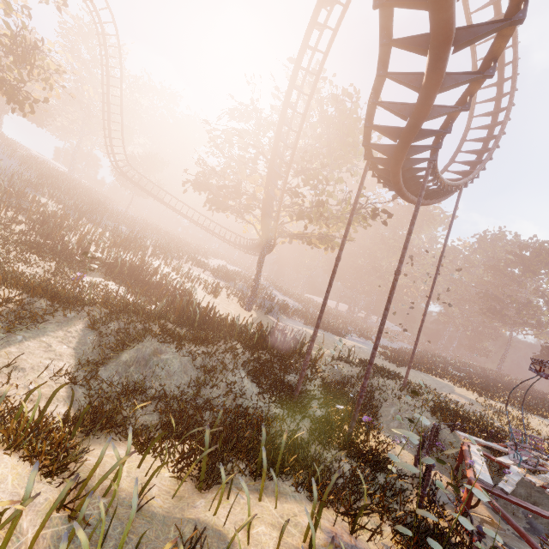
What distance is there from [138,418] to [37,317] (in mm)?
4834

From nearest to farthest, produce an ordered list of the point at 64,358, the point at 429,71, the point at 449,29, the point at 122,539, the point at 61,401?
the point at 122,539
the point at 449,29
the point at 429,71
the point at 61,401
the point at 64,358

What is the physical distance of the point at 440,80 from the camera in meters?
5.28

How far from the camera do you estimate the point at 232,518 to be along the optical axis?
4.76m

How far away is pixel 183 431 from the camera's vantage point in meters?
6.59

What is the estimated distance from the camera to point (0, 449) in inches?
159

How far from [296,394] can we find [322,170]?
19210 millimetres

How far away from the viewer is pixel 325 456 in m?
7.19

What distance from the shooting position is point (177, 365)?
8.76m

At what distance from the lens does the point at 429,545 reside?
5426 mm

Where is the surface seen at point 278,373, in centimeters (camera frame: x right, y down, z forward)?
(15, 388, 1076)

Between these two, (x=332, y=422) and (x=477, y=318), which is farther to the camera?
(x=477, y=318)

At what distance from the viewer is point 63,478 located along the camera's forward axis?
4074 mm

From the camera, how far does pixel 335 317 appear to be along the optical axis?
4994cm

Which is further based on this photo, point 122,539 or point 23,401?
point 23,401

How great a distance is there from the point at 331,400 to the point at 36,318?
10629 mm

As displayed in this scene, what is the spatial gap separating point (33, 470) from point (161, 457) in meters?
3.00

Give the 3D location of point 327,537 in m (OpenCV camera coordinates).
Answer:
(0.92, 4.60, 4.80)

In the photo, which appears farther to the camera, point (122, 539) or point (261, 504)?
point (261, 504)

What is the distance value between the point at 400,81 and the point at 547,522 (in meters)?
12.6

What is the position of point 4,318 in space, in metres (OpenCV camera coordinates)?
(-6.94, 1.14, 7.07)

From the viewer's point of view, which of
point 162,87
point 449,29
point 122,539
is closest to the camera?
point 122,539

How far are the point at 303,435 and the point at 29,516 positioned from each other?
6835 mm
